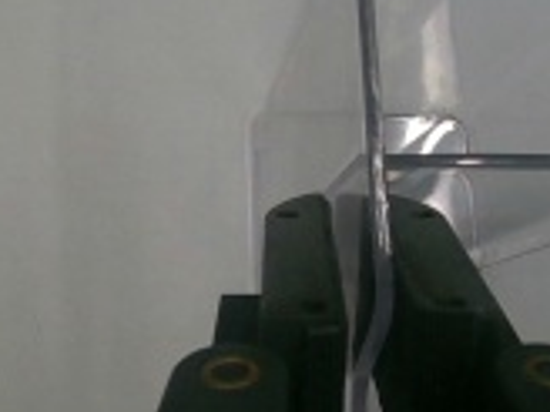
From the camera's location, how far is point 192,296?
0.594 feet

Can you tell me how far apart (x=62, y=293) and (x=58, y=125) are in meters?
0.04

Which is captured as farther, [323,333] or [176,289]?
[176,289]

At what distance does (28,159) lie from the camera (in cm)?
18.1

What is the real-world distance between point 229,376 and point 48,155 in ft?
0.42

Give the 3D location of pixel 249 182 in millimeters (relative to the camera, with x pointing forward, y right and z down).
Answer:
(191, -7, -6)

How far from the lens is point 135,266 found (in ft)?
0.59

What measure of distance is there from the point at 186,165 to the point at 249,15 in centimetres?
4.7

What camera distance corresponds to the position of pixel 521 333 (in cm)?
19.5

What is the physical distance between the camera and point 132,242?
0.596 feet

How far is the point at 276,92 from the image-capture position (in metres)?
0.19

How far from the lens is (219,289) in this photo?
0.18 metres

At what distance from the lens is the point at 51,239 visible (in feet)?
0.58

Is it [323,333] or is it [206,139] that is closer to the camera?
[323,333]

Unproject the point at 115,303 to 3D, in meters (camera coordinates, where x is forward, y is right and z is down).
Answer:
(0.178, -0.039, 0.024)

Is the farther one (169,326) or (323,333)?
(169,326)

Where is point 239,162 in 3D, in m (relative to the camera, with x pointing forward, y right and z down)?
(0.192, -0.009, -0.011)

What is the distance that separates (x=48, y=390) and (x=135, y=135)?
66mm

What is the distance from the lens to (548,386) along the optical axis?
0.218 ft

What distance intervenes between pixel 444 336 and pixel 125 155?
12.9 cm

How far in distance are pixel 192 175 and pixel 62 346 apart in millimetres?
53
